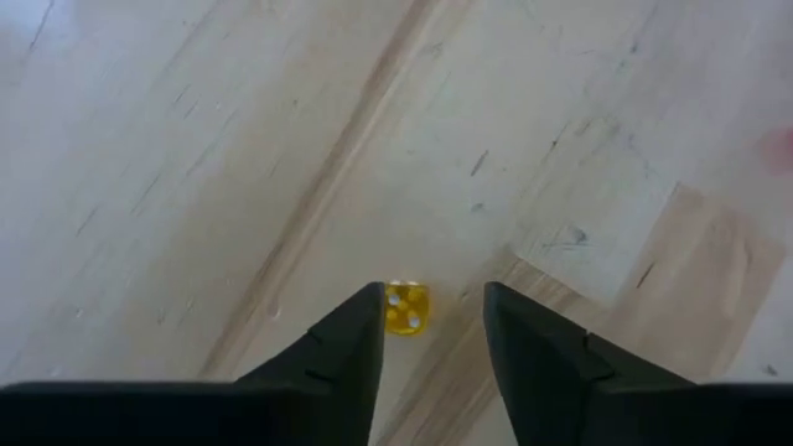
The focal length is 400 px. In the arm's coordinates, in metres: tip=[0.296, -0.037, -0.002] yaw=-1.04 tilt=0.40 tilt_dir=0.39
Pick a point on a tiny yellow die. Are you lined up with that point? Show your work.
Tiny yellow die: pixel (405, 292)
Going straight down, the gripper lands at: (431, 291)
Offset right in the image: about -0.007 m
Offset up in the image: about 0.000 m
Image right, in the arm's axes = (cos(yaw), sin(yaw)) = (cos(-1.04), sin(-1.04)) = (0.506, -0.862)
Image up, in the arm's axes = (-sin(yaw), cos(yaw)) = (0.862, 0.506)
Move = offset right * image right + offset up * image up = -0.007 * (0.506, -0.862) + 0.000 * (0.862, 0.506) = (-0.004, 0.006) m
New position = tip + move = (0.296, -0.037) + (-0.004, 0.006) = (0.292, -0.031) m
Length of the move = sqrt((-0.004)^2 + 0.006^2) = 0.007 m
Lined up (within 0.02 m)? 0.007 < 0.02, so yes
